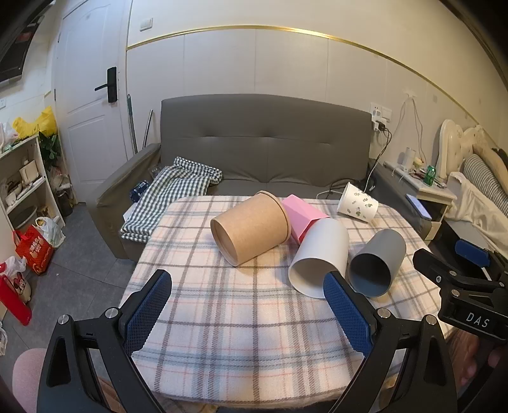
wondering how long the brown paper cup @ (256, 225) is Approximately 4.2 inches.
Does the brown paper cup @ (256, 225) stretch wider than 6.1 inches? No.
I want the one farther from the camera, the grey cup @ (374, 267) or the leaf-print paper cup @ (355, 202). I'd go with the leaf-print paper cup.
the checked cloth @ (187, 178) vs the brown paper cup @ (256, 225), which is further away The farther one is the checked cloth.
